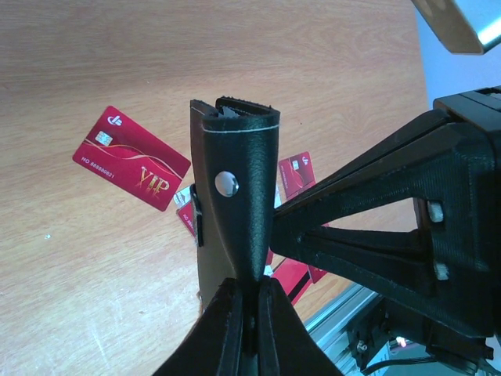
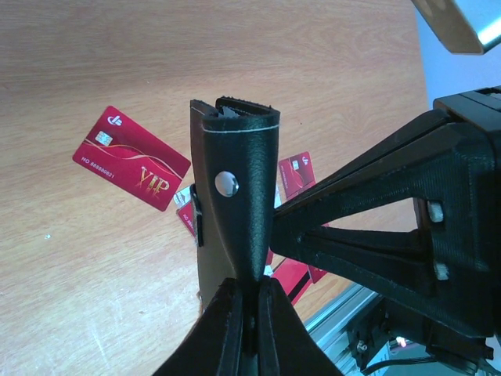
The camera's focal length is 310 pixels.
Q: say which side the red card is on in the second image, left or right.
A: Left.
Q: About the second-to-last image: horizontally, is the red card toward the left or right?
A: Left.
